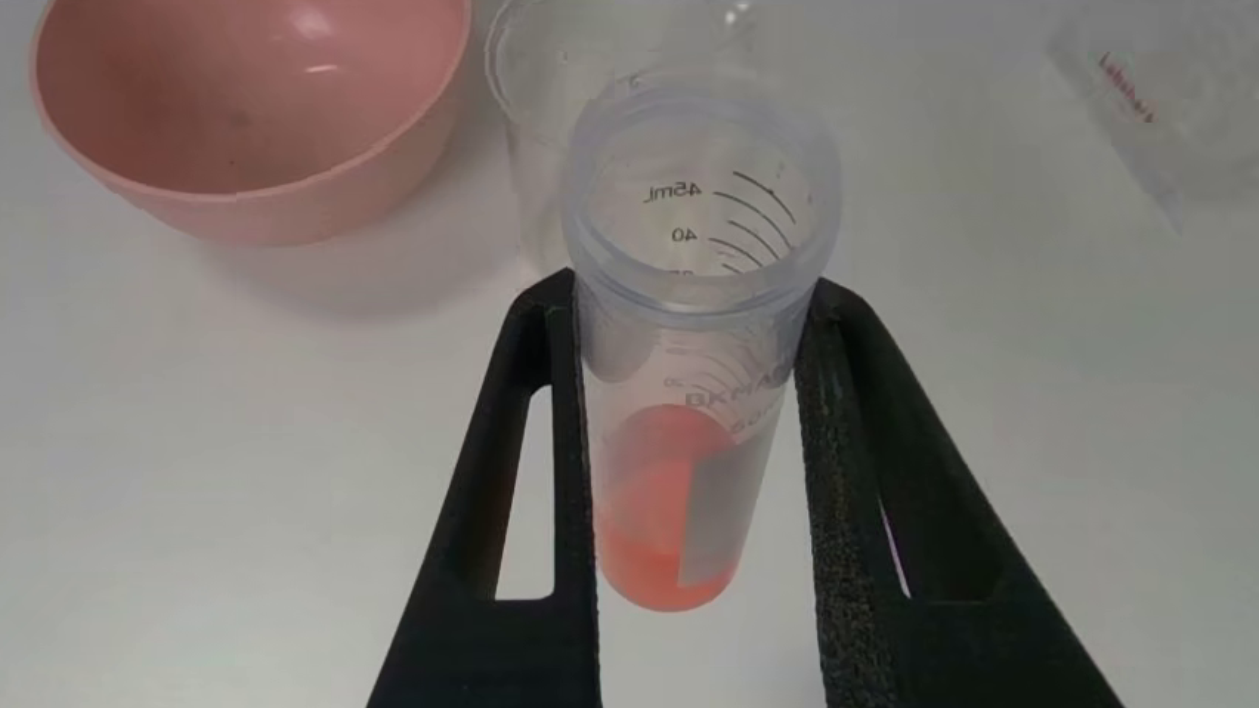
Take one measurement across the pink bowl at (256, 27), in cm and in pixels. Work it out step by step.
Real span ≈ 14.5 cm
Opposite edges: (33, 54), (457, 68)
Span in the image = √((457 - 33)² + (68 - 54)²) = 424 px
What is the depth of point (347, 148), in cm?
39.2
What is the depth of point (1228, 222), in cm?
37.8
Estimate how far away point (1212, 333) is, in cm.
35.6
